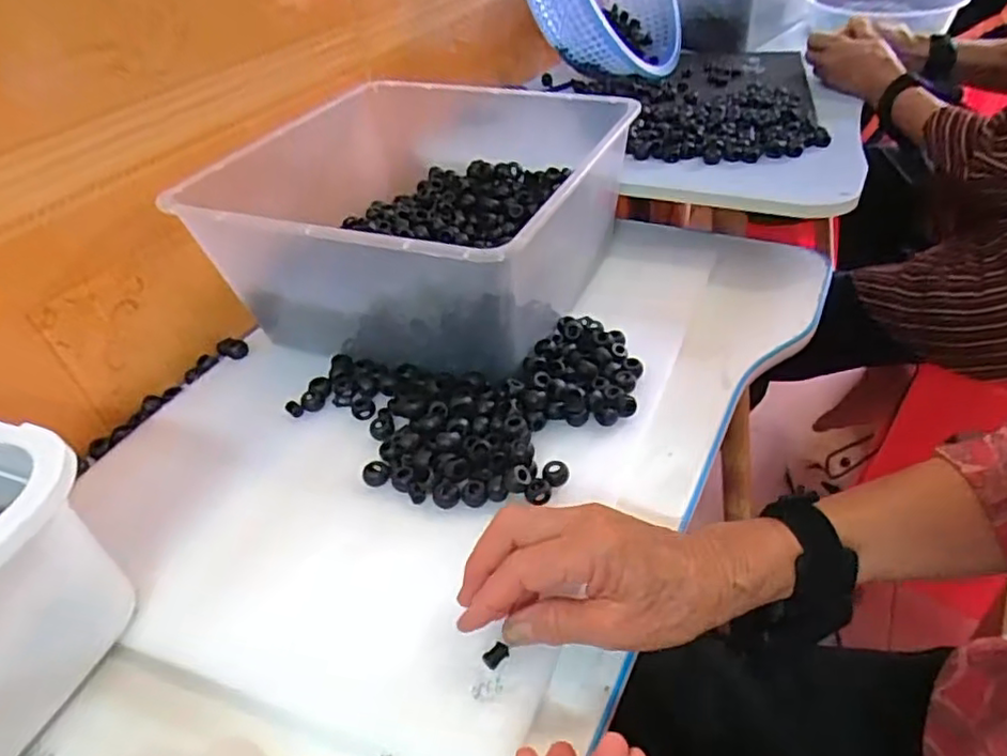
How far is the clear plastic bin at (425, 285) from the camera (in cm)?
61.0
